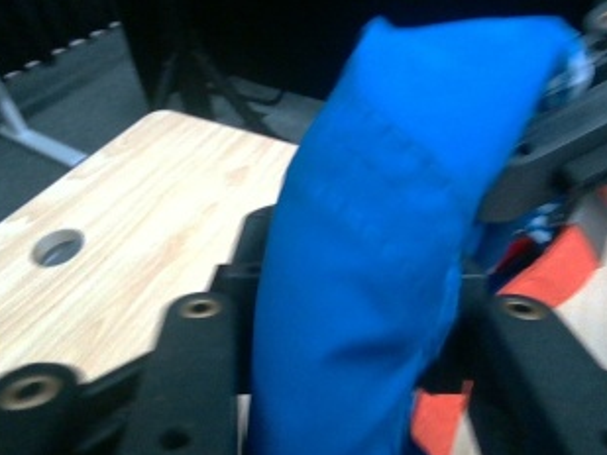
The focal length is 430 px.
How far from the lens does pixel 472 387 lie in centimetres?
7.7

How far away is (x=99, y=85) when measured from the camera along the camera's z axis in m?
1.955

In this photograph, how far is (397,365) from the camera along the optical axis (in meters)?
0.080

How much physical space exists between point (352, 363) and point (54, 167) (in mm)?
1726

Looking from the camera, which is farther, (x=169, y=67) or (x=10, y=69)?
(x=10, y=69)

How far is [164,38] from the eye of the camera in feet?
4.524

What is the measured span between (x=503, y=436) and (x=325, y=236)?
0.137 feet

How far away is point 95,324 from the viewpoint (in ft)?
1.171

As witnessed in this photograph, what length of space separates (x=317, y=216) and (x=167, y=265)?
1.143 ft

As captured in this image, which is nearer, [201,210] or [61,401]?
[61,401]

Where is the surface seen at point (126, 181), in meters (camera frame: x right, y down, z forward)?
(-0.204, -0.053, 0.487)

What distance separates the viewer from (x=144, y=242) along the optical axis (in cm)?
42.0

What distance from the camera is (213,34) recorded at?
1.550 metres

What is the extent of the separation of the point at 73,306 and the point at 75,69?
2.121m

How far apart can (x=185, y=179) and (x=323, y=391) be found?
43.9 centimetres

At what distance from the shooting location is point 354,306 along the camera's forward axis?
0.248 feet

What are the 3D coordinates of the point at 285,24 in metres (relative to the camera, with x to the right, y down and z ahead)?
(-0.059, -0.669, 1.398)

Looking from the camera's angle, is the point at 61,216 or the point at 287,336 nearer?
the point at 287,336

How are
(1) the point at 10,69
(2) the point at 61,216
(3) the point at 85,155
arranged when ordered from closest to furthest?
(2) the point at 61,216, (3) the point at 85,155, (1) the point at 10,69

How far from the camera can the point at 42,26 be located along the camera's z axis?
2.018 m

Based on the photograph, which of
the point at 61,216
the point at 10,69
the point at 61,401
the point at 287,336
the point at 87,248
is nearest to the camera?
the point at 61,401

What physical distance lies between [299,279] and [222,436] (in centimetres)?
3.4

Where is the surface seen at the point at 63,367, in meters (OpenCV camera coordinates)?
(-0.036, 0.021, 0.064)
